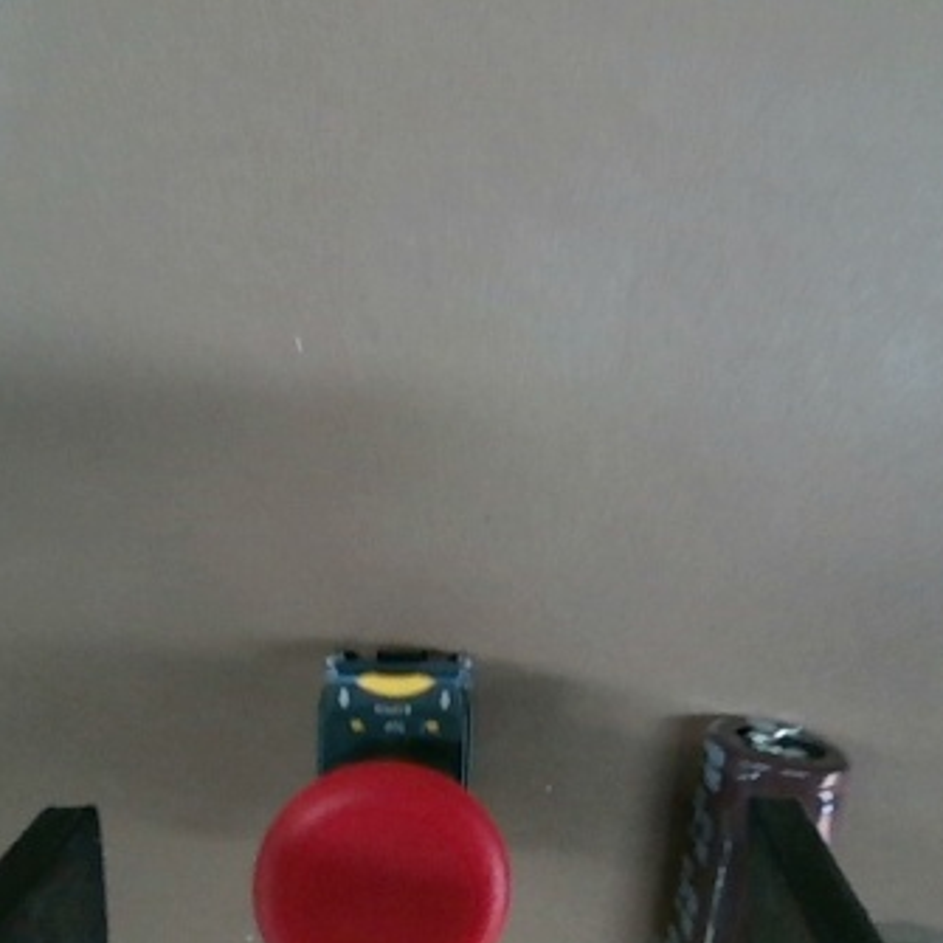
Give me the fingertip distance to the red button located at 381,879. Report lengths in centimeters. 1.0 cm
